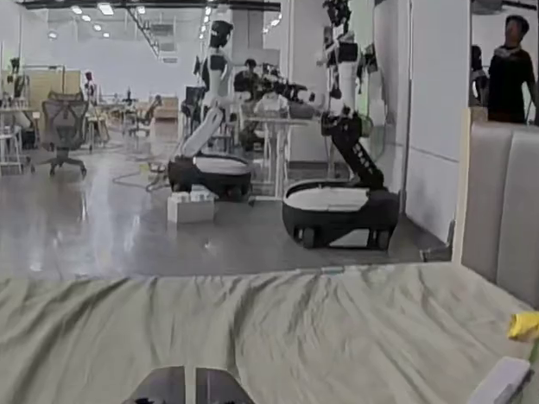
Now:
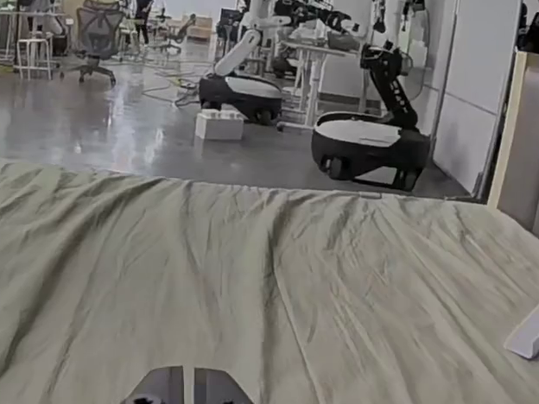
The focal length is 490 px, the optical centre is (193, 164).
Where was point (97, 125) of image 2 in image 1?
[71, 217]
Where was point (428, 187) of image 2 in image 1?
[402, 244]
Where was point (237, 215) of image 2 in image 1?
[200, 308]
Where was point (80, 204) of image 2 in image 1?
[49, 311]
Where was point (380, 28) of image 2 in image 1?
[336, 94]
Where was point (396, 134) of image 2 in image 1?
[364, 196]
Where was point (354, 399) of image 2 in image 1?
out of view
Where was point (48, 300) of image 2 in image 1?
out of view
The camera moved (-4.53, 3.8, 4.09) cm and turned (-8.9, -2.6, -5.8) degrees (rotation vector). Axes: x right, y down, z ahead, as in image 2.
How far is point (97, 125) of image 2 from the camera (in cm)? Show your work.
In image 1: (71, 217)
Lens distortion: small
Corrected for the turn = (71, 217) rotated by (8.9, 2.6, 5.8) degrees = (94, 129)
Shift in y = 129 - 125 = 4 px, too small to triangulate
Estimated depth ≈ 371.1 cm
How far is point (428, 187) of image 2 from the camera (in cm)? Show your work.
In image 1: (402, 244)
Lens distortion: too large to triangulate
Estimated depth ≈ 282.4 cm
